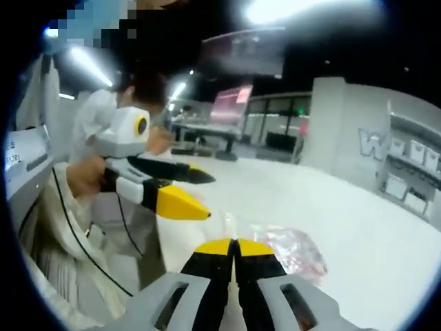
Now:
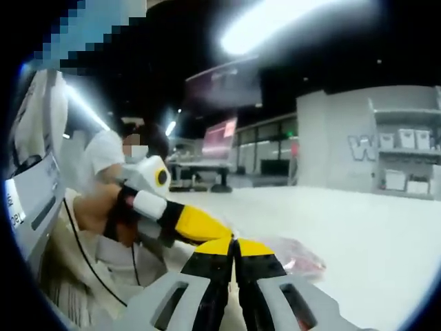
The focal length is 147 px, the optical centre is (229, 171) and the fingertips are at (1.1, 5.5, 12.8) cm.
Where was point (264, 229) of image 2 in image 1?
[268, 210]
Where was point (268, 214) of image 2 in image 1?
[272, 193]
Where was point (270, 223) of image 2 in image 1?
[274, 203]
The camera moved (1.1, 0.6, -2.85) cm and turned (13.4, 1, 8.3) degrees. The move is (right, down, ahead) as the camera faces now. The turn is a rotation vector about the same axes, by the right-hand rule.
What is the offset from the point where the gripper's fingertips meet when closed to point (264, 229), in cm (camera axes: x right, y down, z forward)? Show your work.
Same point in image 1: (268, 210)
Lens distortion: too large to triangulate
Estimated depth ≈ 26.7 cm
Right of the camera ≈ 7.0 cm
Down from the camera ≈ 11.5 cm
Offset = (right, down, depth) - fingertips = (7.0, 11.5, 26.7) - (1.1, 5.5, 12.8) = (5.9, 6.0, 13.9) cm
Between the fingers? no
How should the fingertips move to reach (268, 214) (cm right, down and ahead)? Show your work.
Same point in image 1: (272, 193)
Lens distortion: small
With the camera's turn undone = (272, 193) rotated by (-13.4, -1, -8.3) degrees = (277, 223)
Disparity in x = 277 - 268 = 9 px, too small to triangulate
Estimated depth ≈ 36.6 cm
Right of the camera ≈ 10.2 cm
Down from the camera ≈ 11.4 cm
Offset = (right, down, depth) - fingertips = (10.2, 11.4, 36.6) - (1.1, 5.5, 12.8) = (9.1, 5.9, 23.8) cm
Between the fingers? no
